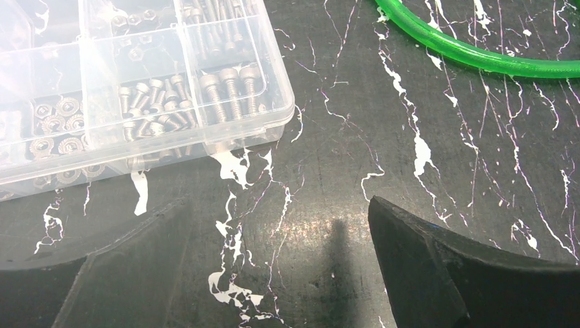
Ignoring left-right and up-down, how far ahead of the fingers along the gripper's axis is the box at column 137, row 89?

5.1 centimeters

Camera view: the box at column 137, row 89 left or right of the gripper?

left

